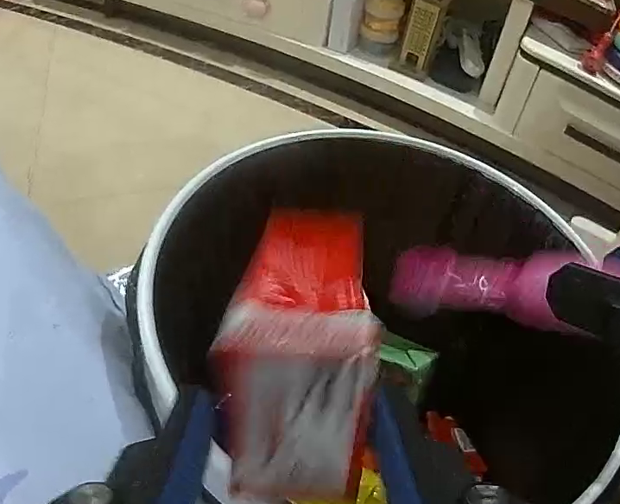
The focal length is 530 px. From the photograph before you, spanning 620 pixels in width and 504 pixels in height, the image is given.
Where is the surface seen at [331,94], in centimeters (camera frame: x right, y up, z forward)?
(5.2, 37.6, 124.1)

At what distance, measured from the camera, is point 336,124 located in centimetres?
116.5

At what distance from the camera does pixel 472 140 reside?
3.735 feet

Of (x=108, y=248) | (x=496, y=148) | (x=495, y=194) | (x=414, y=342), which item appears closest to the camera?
(x=495, y=194)

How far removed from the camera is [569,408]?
0.21 m

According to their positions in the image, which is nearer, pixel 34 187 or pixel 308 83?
pixel 34 187

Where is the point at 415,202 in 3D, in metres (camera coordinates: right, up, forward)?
(0.057, 0.026, 0.281)

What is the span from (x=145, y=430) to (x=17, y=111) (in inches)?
46.43

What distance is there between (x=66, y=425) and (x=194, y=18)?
1291 millimetres

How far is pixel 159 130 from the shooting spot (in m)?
1.09

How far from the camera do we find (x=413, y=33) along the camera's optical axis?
1.11m

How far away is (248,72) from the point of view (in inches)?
49.46

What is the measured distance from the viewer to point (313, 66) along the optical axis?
1233 mm

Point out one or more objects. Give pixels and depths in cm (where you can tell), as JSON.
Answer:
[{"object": "bin", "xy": [173, 249], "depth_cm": 20.0}, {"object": "blurred carton", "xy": [303, 370]}]

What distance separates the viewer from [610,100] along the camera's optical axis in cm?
89.0

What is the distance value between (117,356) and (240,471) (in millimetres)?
87

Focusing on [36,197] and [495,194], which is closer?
[495,194]

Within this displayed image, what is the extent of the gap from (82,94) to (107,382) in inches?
45.79
